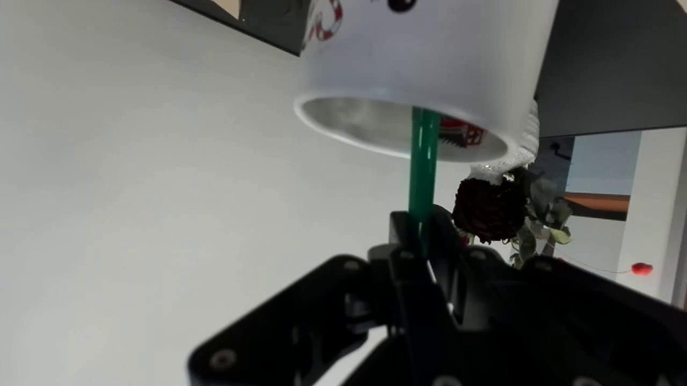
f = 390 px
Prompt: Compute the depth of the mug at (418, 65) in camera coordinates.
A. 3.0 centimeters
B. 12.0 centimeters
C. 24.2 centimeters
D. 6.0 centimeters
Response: B. 12.0 centimeters

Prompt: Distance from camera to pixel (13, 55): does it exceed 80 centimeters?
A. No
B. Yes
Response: A. No

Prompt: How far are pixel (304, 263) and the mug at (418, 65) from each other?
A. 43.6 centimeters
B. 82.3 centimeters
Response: A. 43.6 centimeters

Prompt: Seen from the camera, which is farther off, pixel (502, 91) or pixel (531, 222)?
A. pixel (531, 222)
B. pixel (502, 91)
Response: A. pixel (531, 222)

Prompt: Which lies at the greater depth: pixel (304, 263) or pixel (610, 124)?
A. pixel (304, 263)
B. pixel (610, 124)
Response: A. pixel (304, 263)

